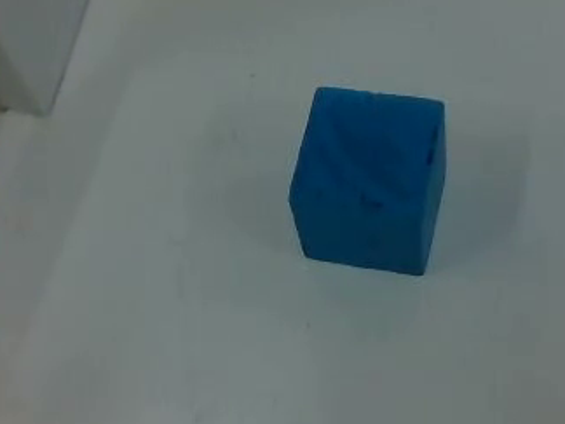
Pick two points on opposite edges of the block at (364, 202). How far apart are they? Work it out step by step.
Actual size ≈ 6.8 cm
Endpoints: (355, 265), (381, 93)
Apparent size = √((381 - 355)² + (265 - 93)²) = 174 px
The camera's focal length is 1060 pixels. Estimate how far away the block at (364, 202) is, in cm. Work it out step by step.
Distance = focal length · actual size / apparent size = 1060 · 6.8 / 174 = 41.4 cm
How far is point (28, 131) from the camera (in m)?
0.47
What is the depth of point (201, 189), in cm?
44.6
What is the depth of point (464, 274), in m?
0.42
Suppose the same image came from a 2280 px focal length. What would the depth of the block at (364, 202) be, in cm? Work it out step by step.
Distance = focal length · actual size / apparent size = 2280 · 6.8 / 174 = 89.1 cm
